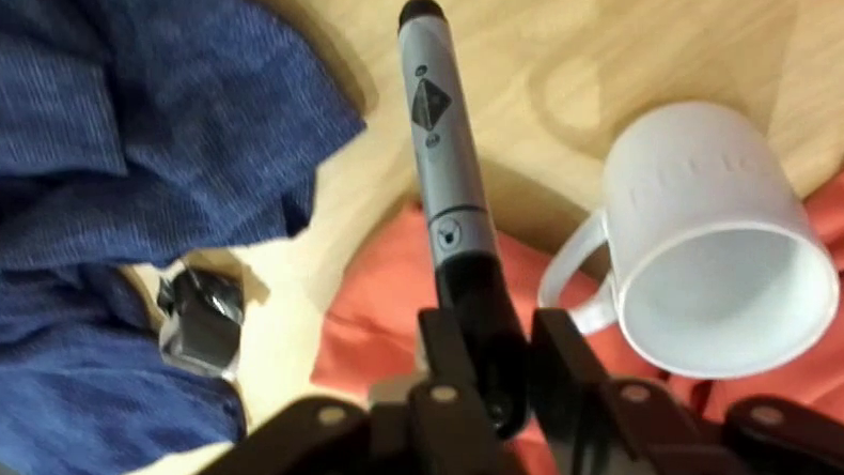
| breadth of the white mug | 11.8 centimeters. |
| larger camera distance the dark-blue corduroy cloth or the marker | The dark-blue corduroy cloth. |
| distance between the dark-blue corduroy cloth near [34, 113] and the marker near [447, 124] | 30.5 centimeters. |
